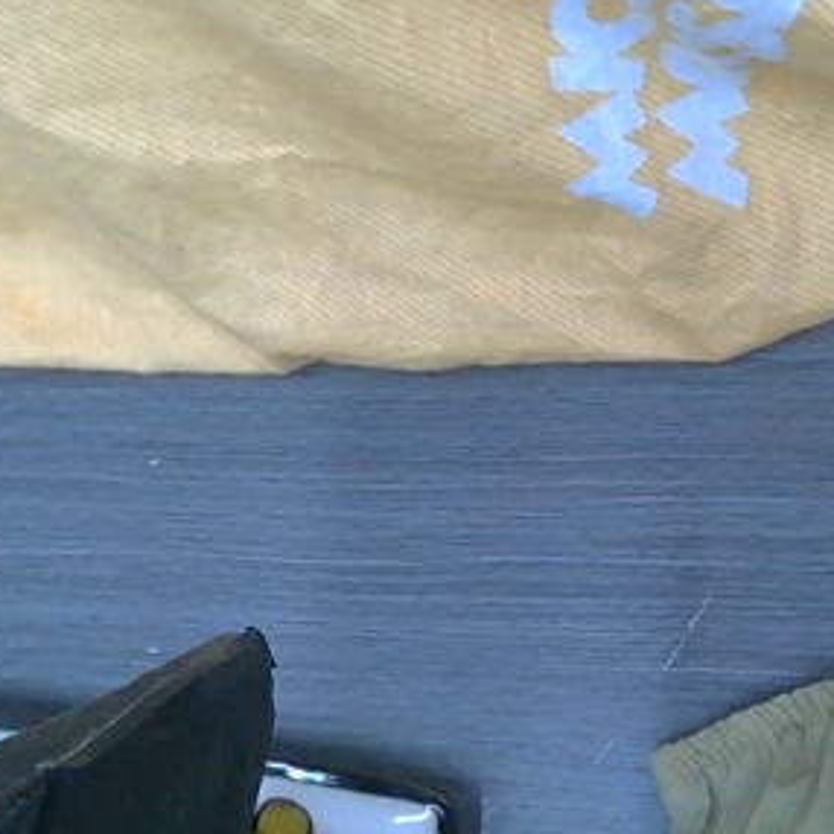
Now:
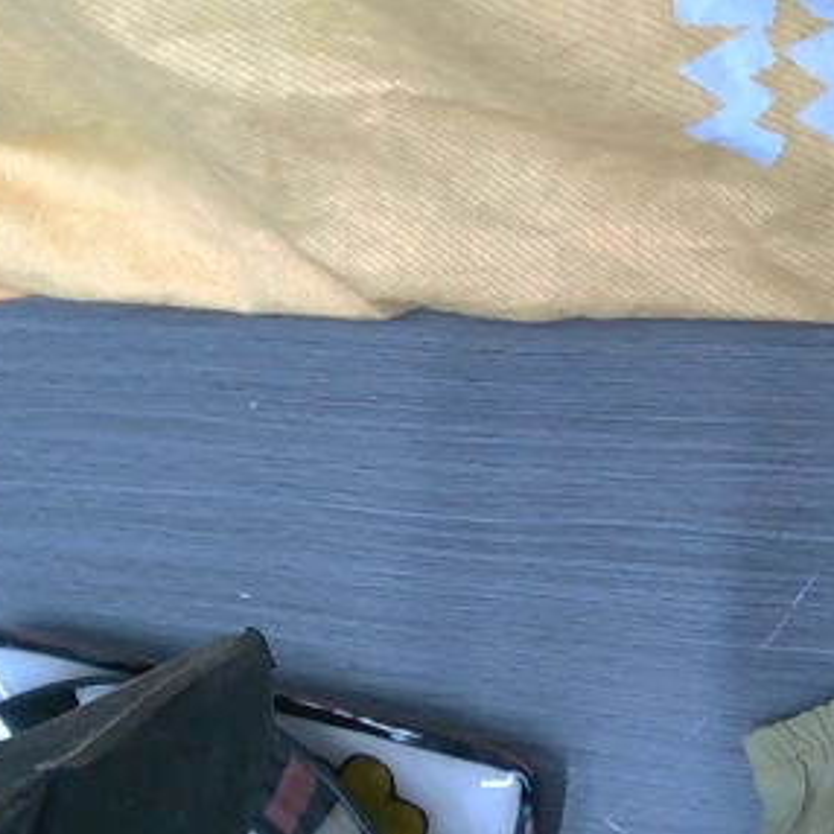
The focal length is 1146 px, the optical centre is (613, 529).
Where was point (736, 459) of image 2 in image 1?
[628, 493]
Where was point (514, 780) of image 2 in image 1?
[431, 812]
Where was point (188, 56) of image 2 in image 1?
[83, 127]
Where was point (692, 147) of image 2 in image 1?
[573, 202]
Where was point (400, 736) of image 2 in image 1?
[317, 778]
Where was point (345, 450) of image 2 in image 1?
[248, 502]
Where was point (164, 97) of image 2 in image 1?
[60, 166]
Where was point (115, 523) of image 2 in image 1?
[15, 586]
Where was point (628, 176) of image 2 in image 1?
[514, 230]
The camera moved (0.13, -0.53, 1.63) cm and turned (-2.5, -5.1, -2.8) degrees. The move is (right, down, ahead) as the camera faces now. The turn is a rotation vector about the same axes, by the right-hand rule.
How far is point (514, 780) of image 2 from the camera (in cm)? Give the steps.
Match in image 1: (431, 812)
Lens distortion: small
Corrected for the turn = (431, 812) rotated by (2.5, 5.1, 2.8) degrees = (524, 750)
Disparity in y = 750 - 780 = -30 px
Pixels from centre = 750 - 529 = 221 px
Depth = (focal length * move down - pixels from centre * move ahead) / disparity = (1146 * (-0.53) - 221 * 1.63) / (-30) = (-607.38 - 360.23) / (-30) = -967.61 / (-30) = 32.3 cm
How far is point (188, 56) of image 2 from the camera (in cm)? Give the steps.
Match in image 1: (83, 127)
Lens distortion: small
Corrected for the turn = (83, 127) rotated by (2.5, 5.1, 2.8) degrees = (215, 63)
Disparity in x = 215 - 188 = 27 px
Pixels from centre = 215 - 613 = -398 px
Depth = (focal length * move right - pixels from centre * move ahead) / disparity = (1146 * 0.13 - (-398) * 1.63) / 27 = (148.98 - (-648.74)) / 27 = 797.72 / 27 = 29.5 cm
